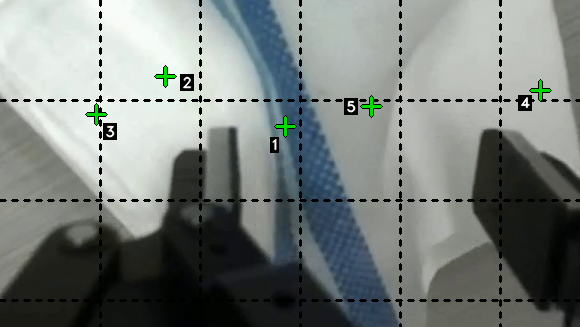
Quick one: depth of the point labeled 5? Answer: Around 7.2in.
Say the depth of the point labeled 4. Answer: Around 7.7in.
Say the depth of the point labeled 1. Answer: Around 7.1in.
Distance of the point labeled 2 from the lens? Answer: Around 7.0in.
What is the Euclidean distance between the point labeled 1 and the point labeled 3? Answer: Around 1.9in.
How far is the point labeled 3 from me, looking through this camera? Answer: Around 7.1in.
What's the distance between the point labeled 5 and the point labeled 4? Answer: Around 1.8in.
